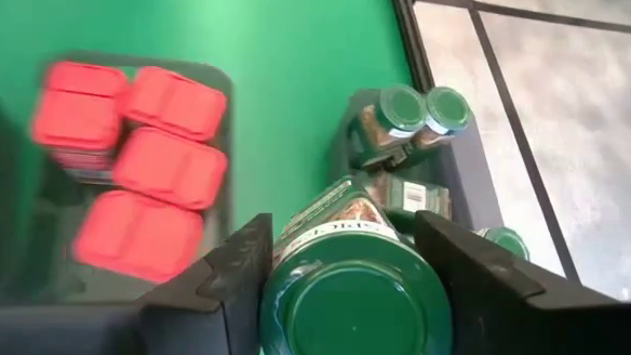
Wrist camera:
**Please tell me the depth of pixel 174,279 as seen from the camera.**
66 millimetres

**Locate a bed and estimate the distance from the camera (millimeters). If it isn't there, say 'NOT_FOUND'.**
NOT_FOUND

**Can you see the green-lidded jar? True or false?**
True

